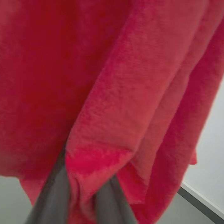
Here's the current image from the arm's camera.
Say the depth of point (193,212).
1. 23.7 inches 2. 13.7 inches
1
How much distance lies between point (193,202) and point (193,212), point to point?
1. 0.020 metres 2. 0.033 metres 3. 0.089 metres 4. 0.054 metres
4
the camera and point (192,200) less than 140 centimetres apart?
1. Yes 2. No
1
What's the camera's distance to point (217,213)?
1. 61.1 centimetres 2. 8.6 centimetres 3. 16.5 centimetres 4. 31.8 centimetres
1
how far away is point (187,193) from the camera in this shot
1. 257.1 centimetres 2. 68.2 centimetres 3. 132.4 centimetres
2
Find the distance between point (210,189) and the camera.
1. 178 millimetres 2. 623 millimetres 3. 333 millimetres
2
